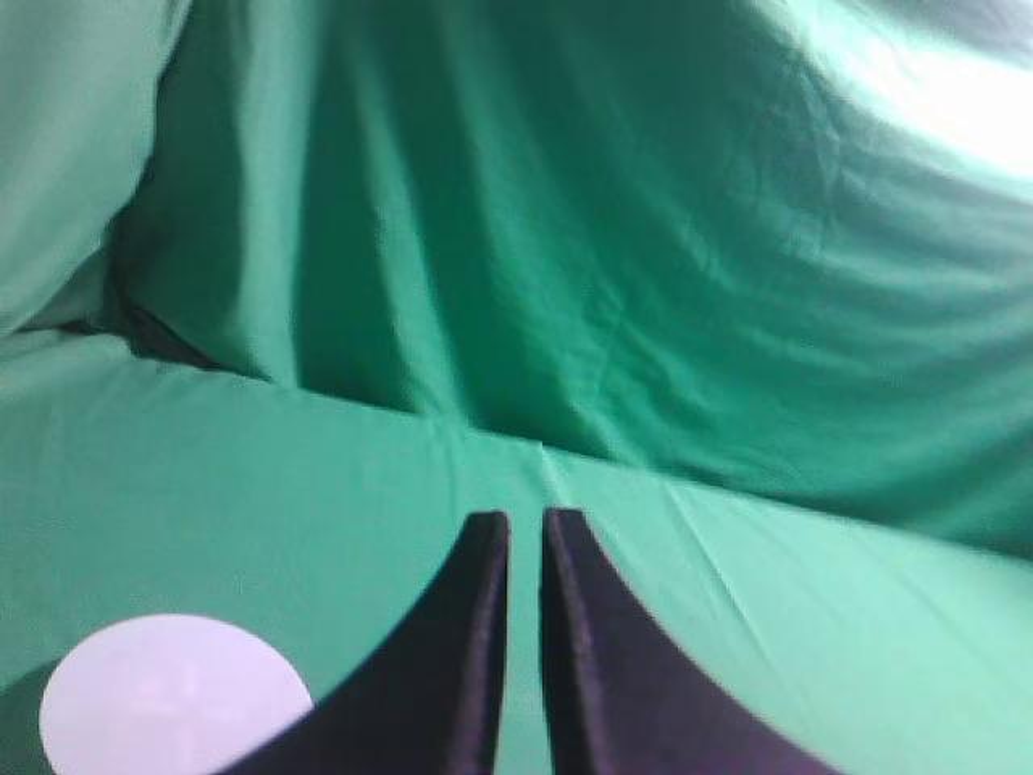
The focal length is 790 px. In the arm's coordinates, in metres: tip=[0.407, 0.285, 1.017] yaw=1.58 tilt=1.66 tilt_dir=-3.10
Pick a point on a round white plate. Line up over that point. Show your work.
Round white plate: pixel (158, 695)
Where the gripper would land: below the image
Error right in the image: about -0.101 m
Error up in the image: about 0.199 m
Image right, in the arm's axes = (cos(yaw), sin(yaw)) = (cos(1.58), sin(1.58)) = (-0.009, 1.000)
Image up, in the arm's axes = (-sin(yaw), cos(yaw)) = (-1.000, -0.009)
Move = error right * image right + error up * image up = -0.101 * (-0.009, 1.000) + 0.199 * (-1.000, -0.009) = (-0.198, -0.103) m
Target = tip + move = (0.407, 0.285) + (-0.198, -0.103) = (0.209, 0.182) m
Length of the move = sqrt((-0.198)^2 + (-0.103)^2) = 0.223 m
Lined up before the move (within 0.02 m)? 0.223 >= 0.02, so no
